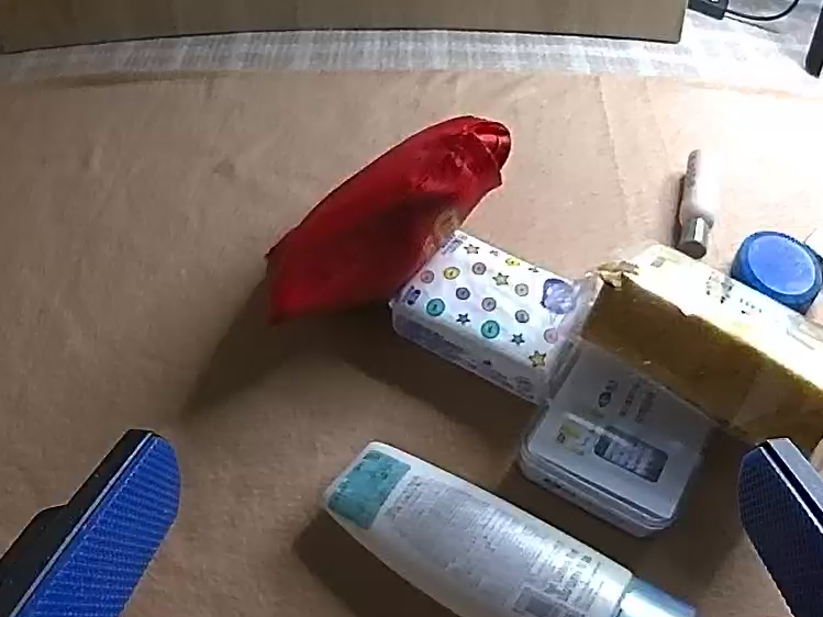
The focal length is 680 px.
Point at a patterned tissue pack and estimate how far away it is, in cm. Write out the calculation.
Position in the image: (484, 309)
Endpoints: (459, 367), (513, 256)
Size in the image = √((513 - 459)² + (367 - 256)²) = 123 px
True size ≈ 5.5 cm
Depth = focal length · true size / size in the image = 680 · 5.5 / 123 = 30.4 cm
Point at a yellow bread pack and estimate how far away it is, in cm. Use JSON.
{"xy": [714, 347], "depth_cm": 24.0}
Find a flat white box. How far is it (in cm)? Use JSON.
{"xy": [610, 457], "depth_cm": 24.9}
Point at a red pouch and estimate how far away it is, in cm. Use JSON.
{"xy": [387, 215], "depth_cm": 26.3}
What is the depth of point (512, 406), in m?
0.288
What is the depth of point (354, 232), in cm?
26.4
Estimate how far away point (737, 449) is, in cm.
27.3
